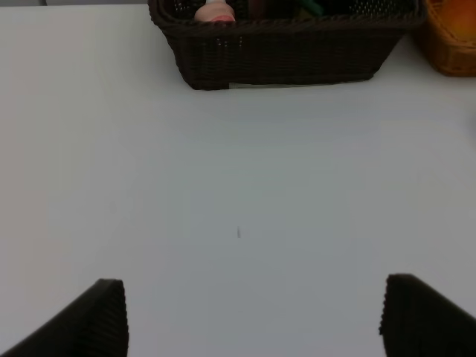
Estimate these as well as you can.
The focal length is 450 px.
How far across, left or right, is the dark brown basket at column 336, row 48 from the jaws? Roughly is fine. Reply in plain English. Approximately 4 inches right.
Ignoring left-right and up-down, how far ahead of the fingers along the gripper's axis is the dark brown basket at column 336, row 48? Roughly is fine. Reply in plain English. I'd say 17 inches.
